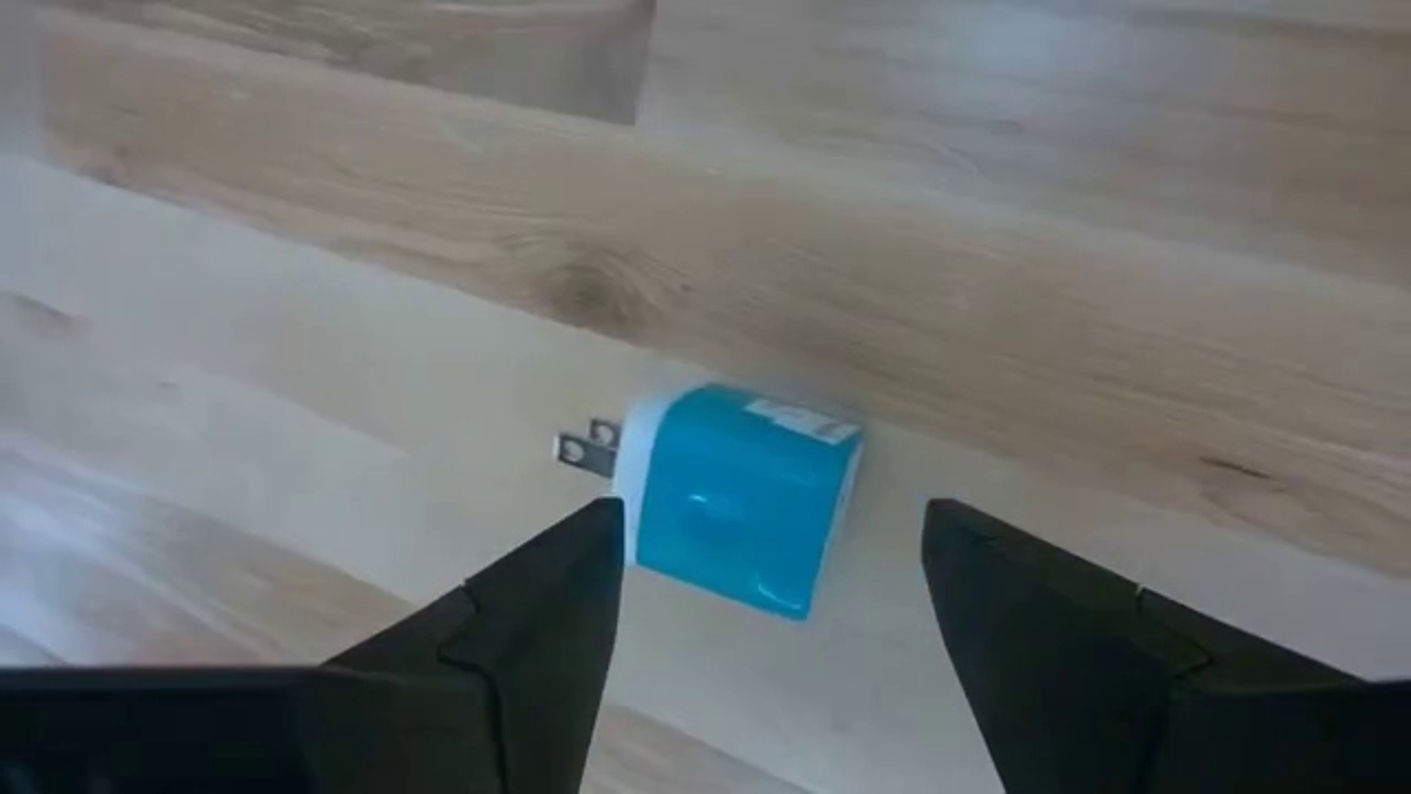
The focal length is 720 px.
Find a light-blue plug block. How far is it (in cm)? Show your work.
Location: (739, 495)
Endpoints: (618, 454), (833, 526)
Size in the image = √((833 - 618)² + (526 - 454)²) = 227 px
Real size ≈ 4.2 cm
Depth = focal length × real size / size in the image = 720 × 4.2 / 227 = 13.3 cm
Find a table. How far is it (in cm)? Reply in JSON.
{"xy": [1059, 263], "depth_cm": 12.6}
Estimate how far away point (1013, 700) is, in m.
0.081
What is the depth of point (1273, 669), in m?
0.058
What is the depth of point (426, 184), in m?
0.169
